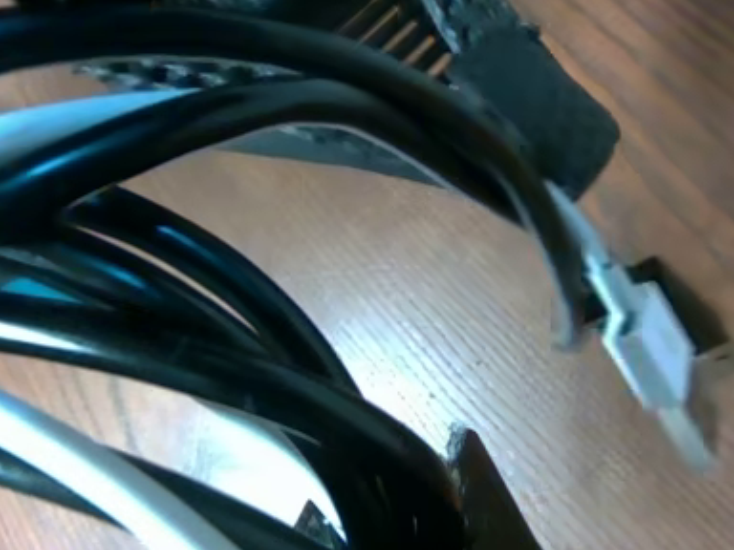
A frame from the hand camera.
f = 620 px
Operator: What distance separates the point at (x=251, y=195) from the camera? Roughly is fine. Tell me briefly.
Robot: That's 329 millimeters.
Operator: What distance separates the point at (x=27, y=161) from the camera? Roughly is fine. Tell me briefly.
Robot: That's 74 millimeters.
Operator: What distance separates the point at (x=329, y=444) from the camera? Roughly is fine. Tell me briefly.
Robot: That's 80 millimeters.
